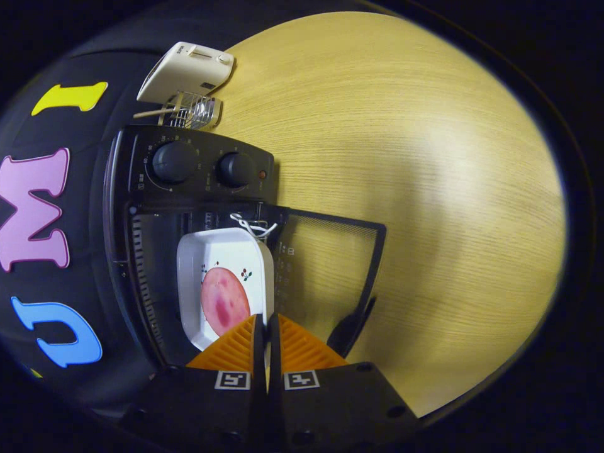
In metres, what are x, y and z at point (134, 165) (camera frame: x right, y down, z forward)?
(-0.120, -0.054, 0.103)

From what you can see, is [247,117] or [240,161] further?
[247,117]

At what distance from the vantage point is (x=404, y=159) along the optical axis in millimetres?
166

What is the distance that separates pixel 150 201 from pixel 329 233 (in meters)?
0.168

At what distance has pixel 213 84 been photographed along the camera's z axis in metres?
0.305

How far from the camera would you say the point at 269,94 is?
0.254 m

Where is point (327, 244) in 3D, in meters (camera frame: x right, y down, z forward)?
(0.027, 0.021, 0.208)

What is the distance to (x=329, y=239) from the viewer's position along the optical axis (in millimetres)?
206

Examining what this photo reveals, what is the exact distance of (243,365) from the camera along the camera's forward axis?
7.1 centimetres

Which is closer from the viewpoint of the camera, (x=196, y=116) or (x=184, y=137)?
(x=184, y=137)

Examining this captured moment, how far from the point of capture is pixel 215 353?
0.257 ft

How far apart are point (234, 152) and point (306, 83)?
17.6 centimetres

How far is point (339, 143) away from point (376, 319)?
0.692 feet

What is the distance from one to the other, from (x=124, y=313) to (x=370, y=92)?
0.360 m

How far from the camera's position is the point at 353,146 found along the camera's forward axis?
0.634 feet

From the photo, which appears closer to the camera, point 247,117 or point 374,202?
point 374,202

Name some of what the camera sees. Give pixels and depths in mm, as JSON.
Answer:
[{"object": "counter", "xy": [428, 189], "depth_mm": 155}, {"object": "open black toaster oven", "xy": [201, 170], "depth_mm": 154}]

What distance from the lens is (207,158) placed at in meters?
0.158
